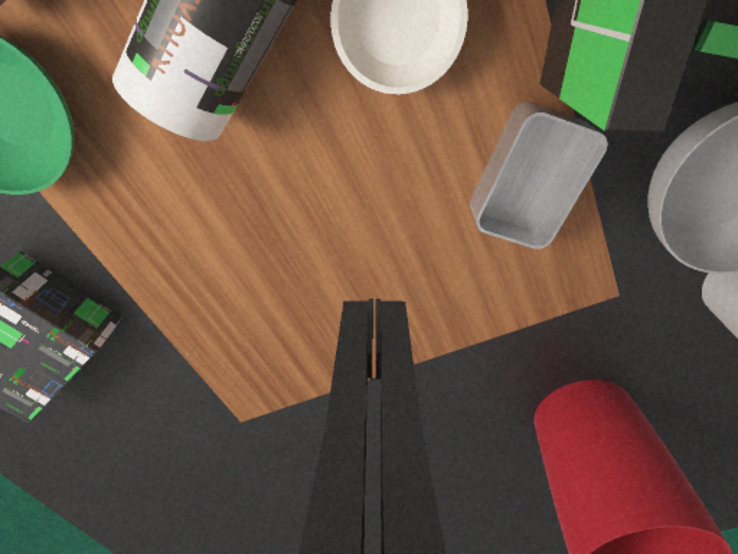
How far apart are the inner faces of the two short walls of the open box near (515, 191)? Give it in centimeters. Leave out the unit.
6.4
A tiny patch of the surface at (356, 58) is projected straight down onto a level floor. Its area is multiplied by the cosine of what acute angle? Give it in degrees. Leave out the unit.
61
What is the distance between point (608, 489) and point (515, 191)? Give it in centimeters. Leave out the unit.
17.9
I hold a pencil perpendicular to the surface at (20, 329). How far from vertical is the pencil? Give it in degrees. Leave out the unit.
0
